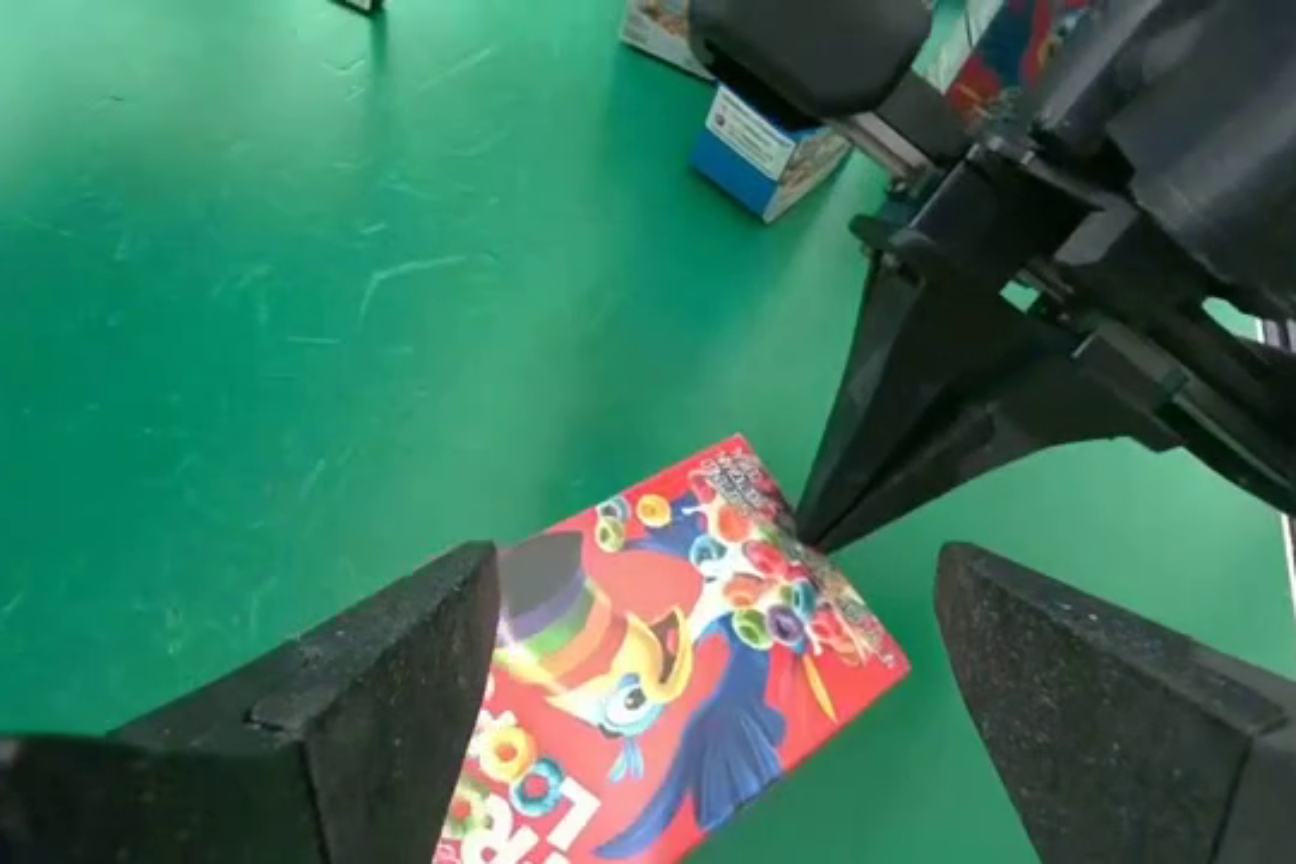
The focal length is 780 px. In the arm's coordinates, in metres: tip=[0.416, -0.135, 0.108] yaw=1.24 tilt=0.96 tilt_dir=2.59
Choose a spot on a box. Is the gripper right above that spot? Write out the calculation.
Box: pixel (694, 651)
Spot straight below the gripper: (590, 712)
Gap right in the picture ~ 0.024 m
Gap up in the picture ~ 0.016 m
Picture right, in the arm's axes = (cos(yaw), sin(yaw)) = (cos(1.24), sin(1.24)) = (0.325, 0.946)
Picture up, in the arm's axes = (-sin(yaw), cos(yaw)) = (-0.946, 0.325)
Move = gap right * picture right + gap up * picture up = 0.024 * (0.325, 0.946) + 0.016 * (-0.946, 0.325) = (-0.007, 0.028) m
New position = tip + move = (0.416, -0.135) + (-0.007, 0.028) = (0.409, -0.107) m
Length of the move = sqrt((-0.007)**2 + 0.028**2) = 0.029 m
Lined up (within 0.02 m)? 0.029 >= 0.02, so no
